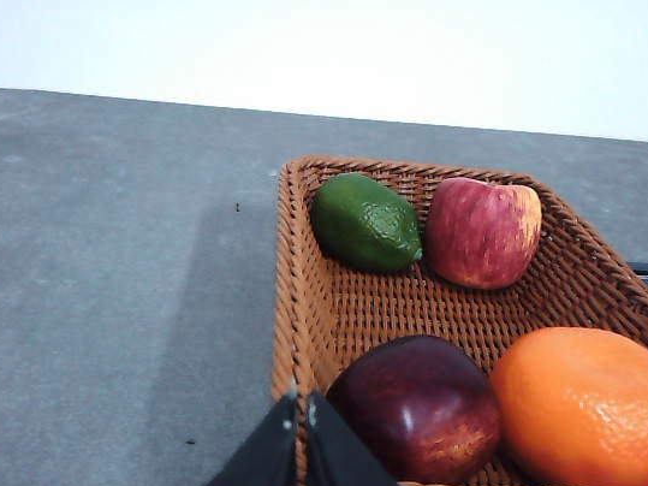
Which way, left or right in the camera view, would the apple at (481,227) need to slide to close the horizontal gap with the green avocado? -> left
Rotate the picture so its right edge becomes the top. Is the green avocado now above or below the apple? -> below
